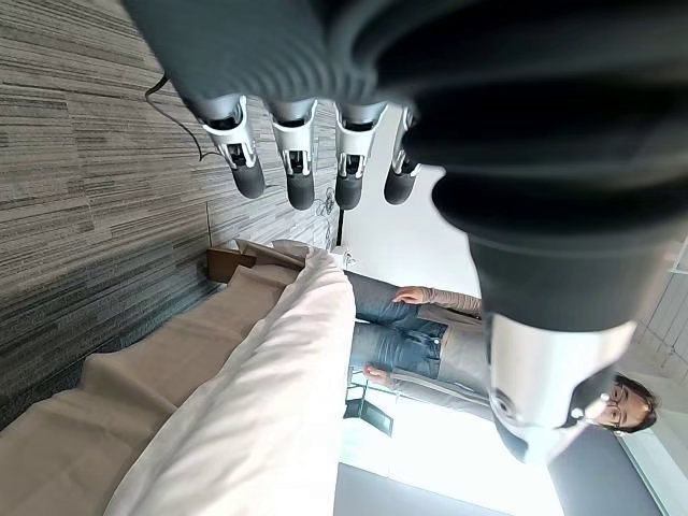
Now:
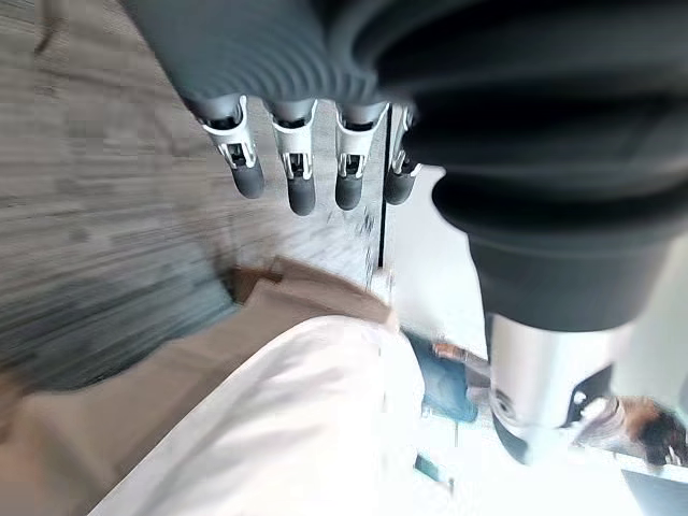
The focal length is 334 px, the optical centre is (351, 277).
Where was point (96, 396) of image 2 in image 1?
[132, 356]
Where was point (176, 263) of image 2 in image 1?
[163, 247]
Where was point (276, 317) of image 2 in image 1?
[256, 296]
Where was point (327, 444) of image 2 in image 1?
[302, 385]
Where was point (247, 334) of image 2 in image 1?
[235, 310]
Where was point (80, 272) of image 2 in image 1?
[87, 257]
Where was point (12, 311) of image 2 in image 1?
[37, 291]
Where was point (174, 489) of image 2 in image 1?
[209, 409]
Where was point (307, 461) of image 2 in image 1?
[290, 394]
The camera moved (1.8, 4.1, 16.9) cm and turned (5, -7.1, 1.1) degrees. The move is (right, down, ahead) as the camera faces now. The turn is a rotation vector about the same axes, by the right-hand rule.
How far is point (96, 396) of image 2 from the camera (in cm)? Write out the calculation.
Match in image 1: (132, 356)
Lens distortion: small
Without the rotation = (132, 356) rotated by (-5, 7.1, -1.1) degrees = (184, 385)
Disparity in x = 184 - 96 = 88 px
Pixels from centre = 184 - 351 = -167 px
Depth = (focal length * move right - pixels from centre * move ahead) / disparity = (334 * 1.8 - (-167) * 16.9) / 88 = (601.2 - (-2822.3)) / 88 = 3423.5 / 88 = 38.9 cm
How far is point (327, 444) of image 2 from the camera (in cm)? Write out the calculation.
Match in image 1: (302, 385)
Lens distortion: small
Without the rotation = (302, 385) rotated by (-5, 7.1, -1.1) degrees = (345, 417)
Disparity in y = 417 - 444 = -27 px
Pixels from centre = 417 - 277 = 140 px
Depth = (focal length * move down - pixels from centre * move ahead) / disparity = (334 * 4.1 - 140 * 16.9) / (-27) = (1369.4 - 2366) / (-27) = -996.6 / (-27) = 36.9 cm
